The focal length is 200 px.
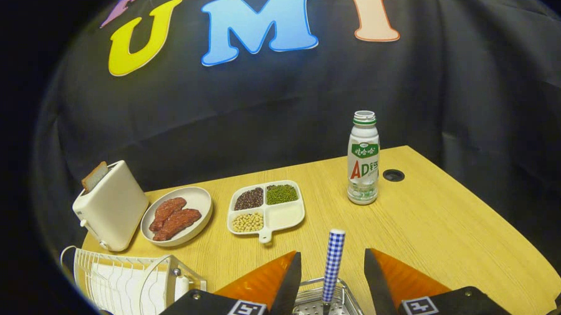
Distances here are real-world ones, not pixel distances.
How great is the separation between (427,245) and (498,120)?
590 millimetres

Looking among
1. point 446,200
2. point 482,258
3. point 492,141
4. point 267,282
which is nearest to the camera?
point 267,282

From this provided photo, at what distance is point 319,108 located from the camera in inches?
23.56

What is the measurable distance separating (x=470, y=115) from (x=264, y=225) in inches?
29.40

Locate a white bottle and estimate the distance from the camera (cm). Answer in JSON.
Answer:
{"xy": [364, 159], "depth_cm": 29.8}

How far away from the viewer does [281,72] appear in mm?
557

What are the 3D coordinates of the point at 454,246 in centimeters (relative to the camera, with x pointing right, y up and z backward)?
(24.7, -15.1, -19.1)

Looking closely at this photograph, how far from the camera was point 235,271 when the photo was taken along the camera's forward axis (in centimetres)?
26.5

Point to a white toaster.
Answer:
(111, 206)

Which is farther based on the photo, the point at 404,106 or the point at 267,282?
the point at 404,106

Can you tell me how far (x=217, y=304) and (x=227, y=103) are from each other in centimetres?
58.4

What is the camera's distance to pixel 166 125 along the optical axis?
1.866 ft

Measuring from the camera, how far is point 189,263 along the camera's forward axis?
292 millimetres

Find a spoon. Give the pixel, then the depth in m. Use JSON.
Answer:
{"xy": [331, 274], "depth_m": 0.118}

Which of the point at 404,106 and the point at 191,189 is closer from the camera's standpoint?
the point at 191,189

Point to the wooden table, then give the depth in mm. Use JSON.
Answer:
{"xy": [446, 235], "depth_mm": 216}

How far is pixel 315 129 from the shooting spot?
2.040 feet

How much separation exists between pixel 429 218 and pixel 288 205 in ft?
0.856

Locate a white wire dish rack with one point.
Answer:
(115, 280)

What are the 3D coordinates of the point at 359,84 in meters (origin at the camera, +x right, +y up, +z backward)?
(0.233, 0.268, -0.570)

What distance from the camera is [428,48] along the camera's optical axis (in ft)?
1.617

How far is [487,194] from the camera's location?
1.417 ft
